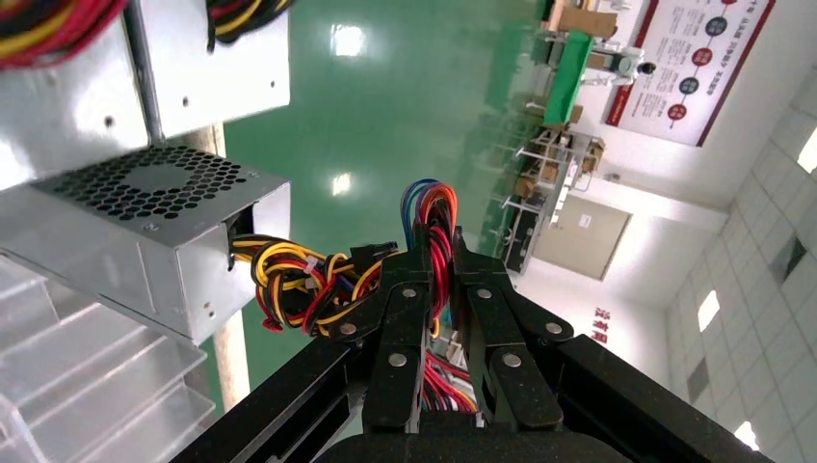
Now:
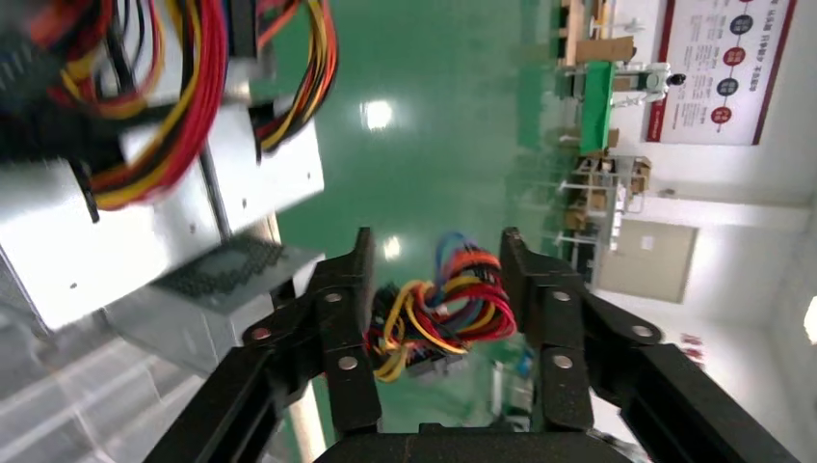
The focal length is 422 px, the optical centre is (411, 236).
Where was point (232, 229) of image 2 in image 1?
[166, 132]
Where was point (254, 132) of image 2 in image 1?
[208, 9]
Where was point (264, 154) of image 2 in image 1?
[218, 43]
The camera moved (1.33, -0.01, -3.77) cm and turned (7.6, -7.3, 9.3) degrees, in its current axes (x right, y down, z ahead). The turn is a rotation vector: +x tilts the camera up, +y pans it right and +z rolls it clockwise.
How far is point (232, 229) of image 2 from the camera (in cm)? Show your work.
Same point in image 1: (166, 132)
Lens distortion: small
Without the rotation = (166, 132) rotated by (-7.6, 7.3, -9.3) degrees = (229, 228)
Parallax in x = 229 - 232 = -3 px, too small to triangulate
Depth: about 25.0 cm
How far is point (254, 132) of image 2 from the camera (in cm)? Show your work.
Same point in image 1: (208, 9)
Lens distortion: small
Without the rotation = (208, 9) rotated by (-7.6, 7.3, -9.3) degrees = (254, 113)
Parallax in y = 113 - 132 = -19 px
Pixels from centre = 113 - 236 = -123 px
Depth = (focal length * move down - pixels from centre * move ahead) / parallax = (422 * (-0.01) - (-123) * (-3.77)) / (-19) = (-4.22 - 463.71) / (-19) = -467.93 / (-19) = 24.6 cm
